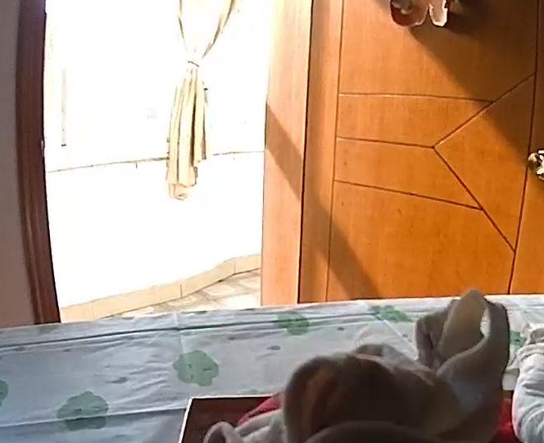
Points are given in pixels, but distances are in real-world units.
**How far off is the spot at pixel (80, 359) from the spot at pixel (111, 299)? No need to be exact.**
2.4 meters.

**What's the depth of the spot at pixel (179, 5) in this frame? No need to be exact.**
2.7 meters.

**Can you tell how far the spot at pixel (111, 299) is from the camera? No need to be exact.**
2.7 meters.

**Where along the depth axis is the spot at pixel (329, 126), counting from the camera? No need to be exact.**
1.3 meters.

